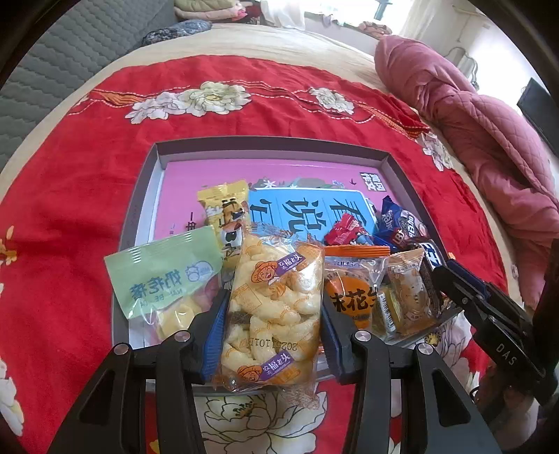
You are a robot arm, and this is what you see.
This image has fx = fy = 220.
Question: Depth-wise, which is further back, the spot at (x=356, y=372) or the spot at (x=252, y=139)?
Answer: The spot at (x=252, y=139).

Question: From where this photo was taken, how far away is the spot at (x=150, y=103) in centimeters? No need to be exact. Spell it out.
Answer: Twenty-six centimetres.

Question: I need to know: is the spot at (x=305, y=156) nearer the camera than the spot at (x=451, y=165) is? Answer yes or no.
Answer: Yes.

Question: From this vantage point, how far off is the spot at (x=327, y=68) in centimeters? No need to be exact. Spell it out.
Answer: Fifty centimetres.

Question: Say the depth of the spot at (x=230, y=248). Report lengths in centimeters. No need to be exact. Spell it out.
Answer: Fourteen centimetres.

